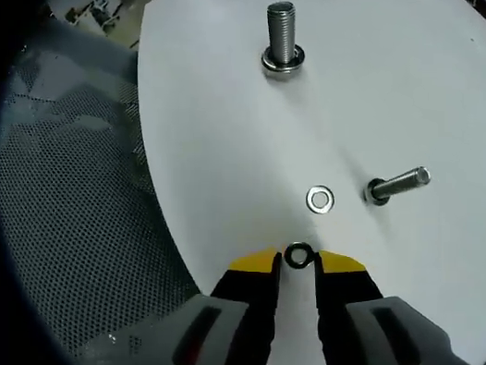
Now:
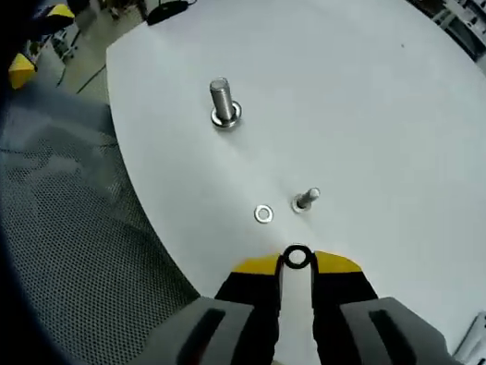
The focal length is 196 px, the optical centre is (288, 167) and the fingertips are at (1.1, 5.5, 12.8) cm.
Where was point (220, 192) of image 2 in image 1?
[260, 159]
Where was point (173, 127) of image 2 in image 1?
[208, 72]
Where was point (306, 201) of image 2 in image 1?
[387, 191]
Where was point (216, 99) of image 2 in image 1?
[273, 28]
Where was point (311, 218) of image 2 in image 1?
[388, 216]
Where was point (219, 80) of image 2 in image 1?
[282, 4]
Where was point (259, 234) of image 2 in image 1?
[308, 227]
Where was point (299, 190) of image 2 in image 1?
[380, 174]
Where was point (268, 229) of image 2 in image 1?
[320, 222]
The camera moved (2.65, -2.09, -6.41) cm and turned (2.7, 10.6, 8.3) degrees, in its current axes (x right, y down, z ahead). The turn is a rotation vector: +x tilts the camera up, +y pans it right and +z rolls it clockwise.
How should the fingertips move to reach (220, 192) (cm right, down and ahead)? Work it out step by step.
Same point in image 1: (260, 159)
Lens distortion: small
With the camera's turn undone = (260, 159) rotated by (-2.7, -10.6, -8.3) degrees = (221, 175)
Shift in y = 175 - 192 = -17 px
Pixels from centre = 175 - 167 = 8 px
Depth = (focal length * move down - pixels from centre * move ahead) / shift = (196 * (-2.09) - 8 * (-6.41)) / (-17) = (-409.64 - (-51.28)) / (-17) = -358.36 / (-17) = 21.1 cm
Right of the camera: about -7.8 cm
Down from the camera: about 2.8 cm
Offset = (right, down, depth) - fingertips = (-7.8, 2.8, 21.1) - (1.1, 5.5, 12.8) = (-8.9, -2.7, 8.3) cm
Between the fingers? no
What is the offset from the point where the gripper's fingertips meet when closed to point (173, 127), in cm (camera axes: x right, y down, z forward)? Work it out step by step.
Same point in image 1: (208, 72)
Lens distortion: too large to triangulate
Depth: about 21.8 cm
Right of the camera: about -15.0 cm
Down from the camera: about -5.1 cm
Offset = (right, down, depth) - fingertips = (-15.0, -5.1, 21.8) - (1.1, 5.5, 12.8) = (-16.1, -10.6, 9.0) cm
Between the fingers? no
